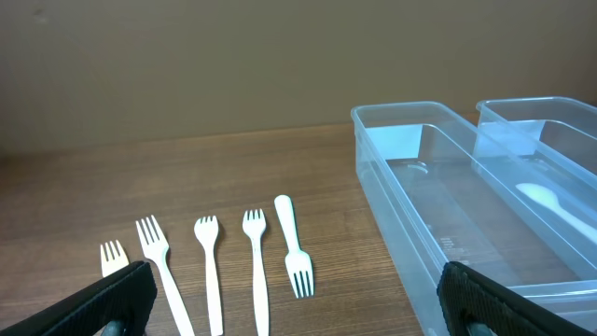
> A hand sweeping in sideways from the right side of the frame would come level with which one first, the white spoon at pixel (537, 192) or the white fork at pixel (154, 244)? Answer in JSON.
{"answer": "the white spoon"}
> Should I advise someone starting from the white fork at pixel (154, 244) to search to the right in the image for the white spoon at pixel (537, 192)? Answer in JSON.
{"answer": "yes"}
